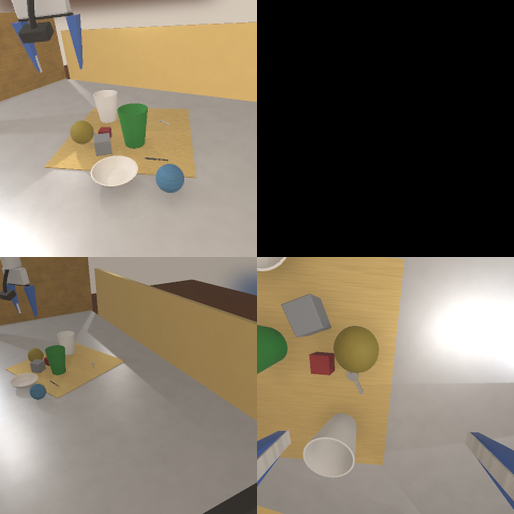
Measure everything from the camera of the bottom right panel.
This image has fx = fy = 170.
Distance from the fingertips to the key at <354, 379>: 20.8 cm.
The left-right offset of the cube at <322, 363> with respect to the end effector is 8.8 cm left.
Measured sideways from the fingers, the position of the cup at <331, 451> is 8.8 cm left.
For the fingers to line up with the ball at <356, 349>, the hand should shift 2.9 cm left.
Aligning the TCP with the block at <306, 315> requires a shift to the left.
